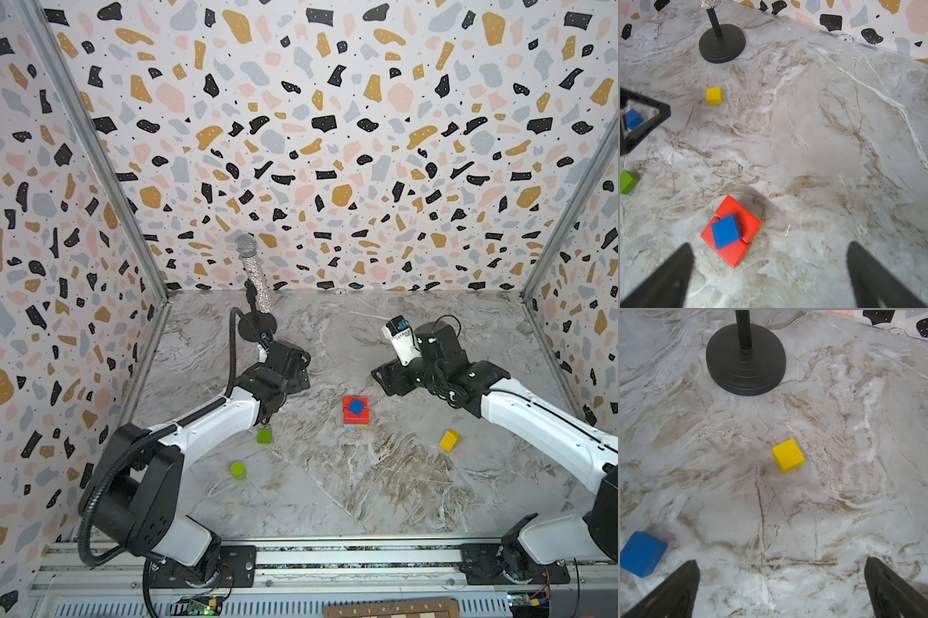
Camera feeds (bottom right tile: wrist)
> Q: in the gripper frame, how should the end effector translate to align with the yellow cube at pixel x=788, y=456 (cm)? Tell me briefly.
1 centimetre to the right and 1 centimetre up, roughly.
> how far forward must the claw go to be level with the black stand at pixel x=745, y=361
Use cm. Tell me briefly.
22 centimetres ahead.
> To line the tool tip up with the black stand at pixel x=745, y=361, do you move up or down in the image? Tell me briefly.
Direction: up.
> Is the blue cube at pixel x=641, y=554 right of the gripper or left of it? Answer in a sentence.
Pretty sure it's left.
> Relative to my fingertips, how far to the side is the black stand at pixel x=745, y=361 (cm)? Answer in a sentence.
It comes to 5 centimetres to the left.
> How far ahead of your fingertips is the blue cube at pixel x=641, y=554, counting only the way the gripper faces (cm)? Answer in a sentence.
I'd say 6 centimetres.
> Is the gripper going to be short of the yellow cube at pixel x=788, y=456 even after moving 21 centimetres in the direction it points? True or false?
false
